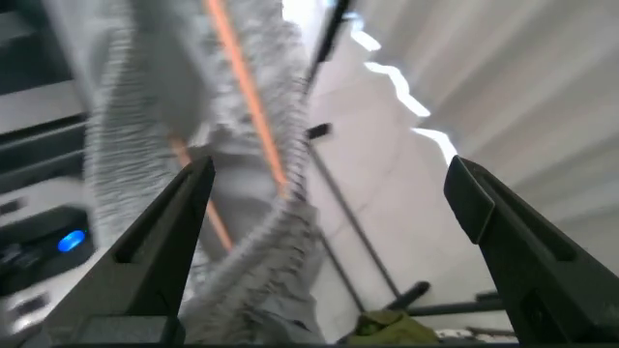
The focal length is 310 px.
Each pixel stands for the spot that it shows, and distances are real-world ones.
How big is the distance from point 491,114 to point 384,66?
0.573 m

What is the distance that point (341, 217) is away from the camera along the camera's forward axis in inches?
46.74

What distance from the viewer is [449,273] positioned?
1205mm

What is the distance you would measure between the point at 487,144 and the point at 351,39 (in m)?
0.847

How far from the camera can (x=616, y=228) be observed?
3.230ft

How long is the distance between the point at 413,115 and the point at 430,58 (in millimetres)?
267

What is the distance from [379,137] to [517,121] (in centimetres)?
52.0

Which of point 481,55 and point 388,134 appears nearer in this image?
point 481,55

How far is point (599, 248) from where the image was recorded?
1.049 meters

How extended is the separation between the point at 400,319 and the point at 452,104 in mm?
1020

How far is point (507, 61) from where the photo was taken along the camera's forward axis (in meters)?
1.094

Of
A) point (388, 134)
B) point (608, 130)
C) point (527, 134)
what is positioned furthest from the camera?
point (388, 134)

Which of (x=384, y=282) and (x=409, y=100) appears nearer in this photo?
(x=384, y=282)

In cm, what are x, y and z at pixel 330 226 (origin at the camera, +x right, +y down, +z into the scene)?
(8.8, 19.7, 116.1)

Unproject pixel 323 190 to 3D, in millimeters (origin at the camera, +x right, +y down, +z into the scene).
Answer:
(66, 67, 1217)

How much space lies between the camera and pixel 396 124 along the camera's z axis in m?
1.452

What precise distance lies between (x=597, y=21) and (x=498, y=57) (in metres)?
0.275

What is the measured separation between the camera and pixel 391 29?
1426 mm

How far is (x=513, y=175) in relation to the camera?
1.203 m

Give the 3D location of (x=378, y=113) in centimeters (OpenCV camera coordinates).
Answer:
(33.5, -27.8, 145.6)

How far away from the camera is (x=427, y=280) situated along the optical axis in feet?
3.839

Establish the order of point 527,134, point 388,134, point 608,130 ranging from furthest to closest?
point 388,134, point 527,134, point 608,130

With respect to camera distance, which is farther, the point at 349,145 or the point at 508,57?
the point at 349,145
